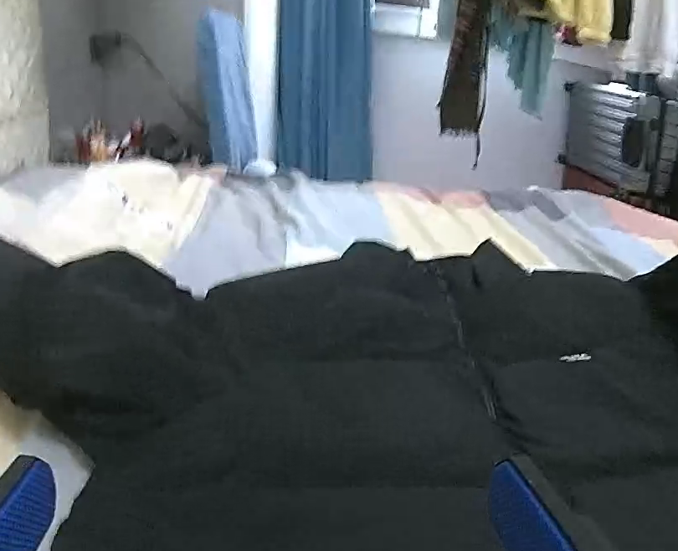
Question: At which pixel can you see a black puffer jacket, and how far away, in centimetres? (Use None if it's out of view.)
Answer: (x=361, y=429), 33 centimetres

Question: Which is the closer of the two, the surface at (x=266, y=406) or the surface at (x=459, y=533)?
Answer: the surface at (x=459, y=533)

Question: Compare the surface at (x=74, y=216) with the surface at (x=567, y=93): which one is closer to the camera?
Answer: the surface at (x=74, y=216)

Question: depth check: the patchwork bed at (x=319, y=212) vs the surface at (x=224, y=249), which is farther
(Use None if it's out of view.)
Answer: the patchwork bed at (x=319, y=212)

